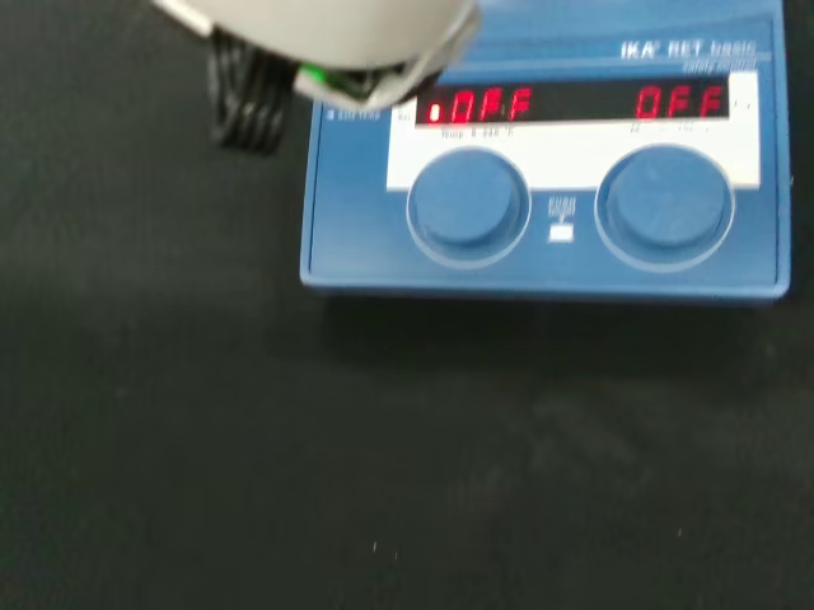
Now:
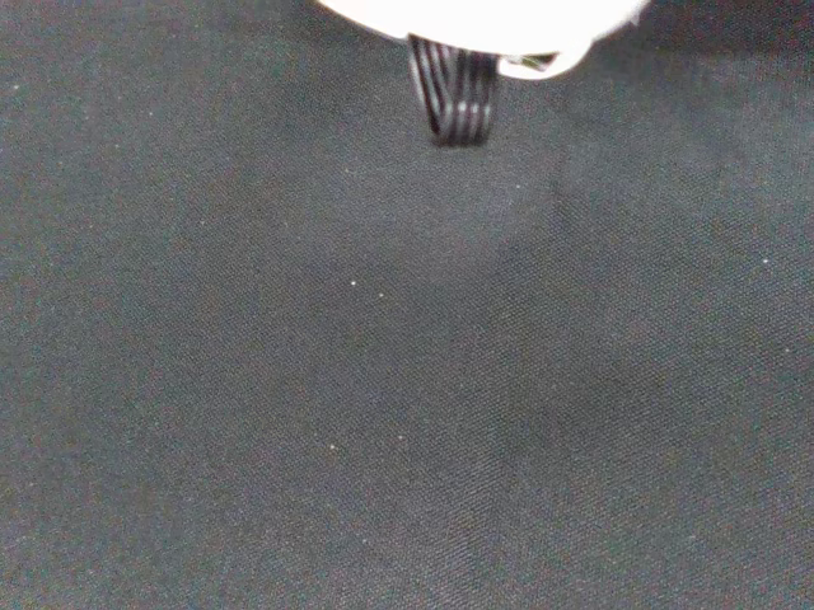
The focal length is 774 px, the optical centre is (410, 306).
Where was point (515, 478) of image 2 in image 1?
out of view
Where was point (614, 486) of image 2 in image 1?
out of view
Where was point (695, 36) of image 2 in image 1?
[608, 361]
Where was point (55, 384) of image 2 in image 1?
out of view
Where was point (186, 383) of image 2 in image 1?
out of view
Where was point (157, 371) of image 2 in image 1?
out of view
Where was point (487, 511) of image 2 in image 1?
out of view
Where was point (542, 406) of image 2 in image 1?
out of view
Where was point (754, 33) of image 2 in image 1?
[650, 360]
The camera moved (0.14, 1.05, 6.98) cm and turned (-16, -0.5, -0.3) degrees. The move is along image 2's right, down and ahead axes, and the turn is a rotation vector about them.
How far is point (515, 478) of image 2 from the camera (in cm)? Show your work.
Match in image 1: out of view, so can't triangulate
Depth by eye ≈ 16.5 cm
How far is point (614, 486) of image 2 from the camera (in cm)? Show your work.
Match in image 1: out of view, so can't triangulate
Depth by eye ≈ 16.2 cm
